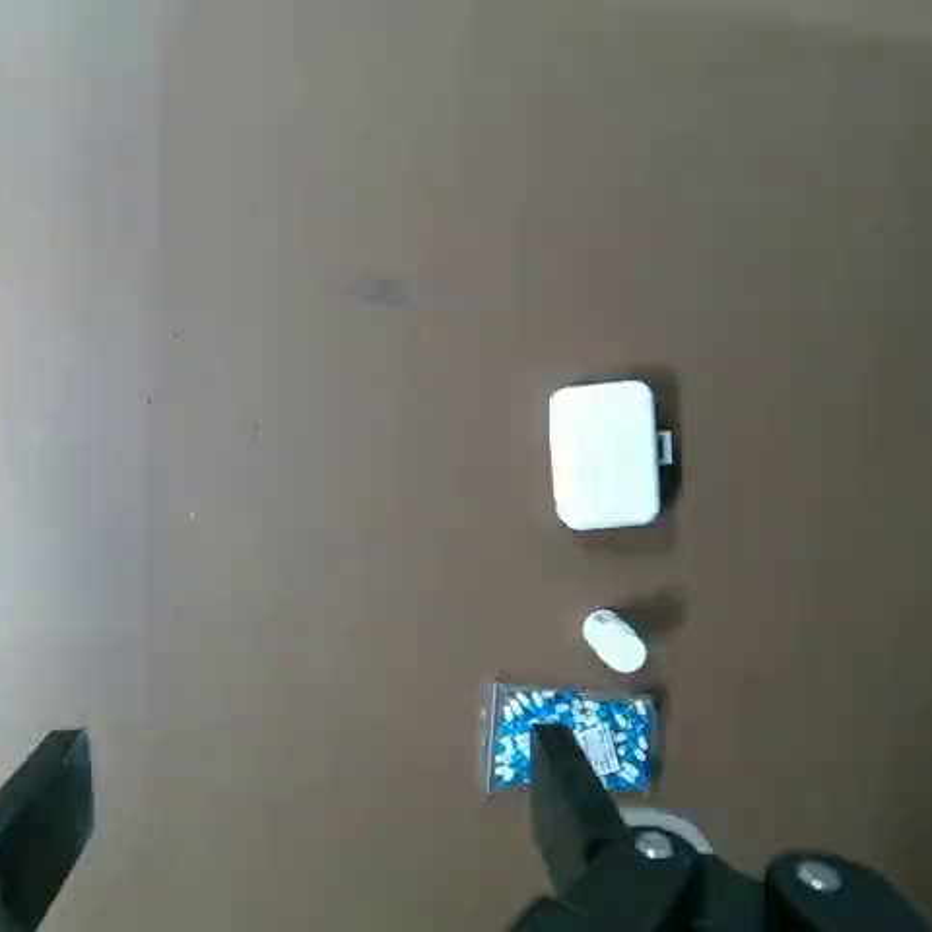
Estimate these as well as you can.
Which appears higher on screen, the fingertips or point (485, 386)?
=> Point (485, 386).
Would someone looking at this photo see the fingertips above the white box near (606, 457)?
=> No.
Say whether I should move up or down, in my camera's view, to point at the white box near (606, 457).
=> Up.
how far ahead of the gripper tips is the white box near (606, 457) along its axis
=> Approx. 40.1 centimetres.
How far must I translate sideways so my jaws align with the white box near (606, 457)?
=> Right by 19.0 centimetres.
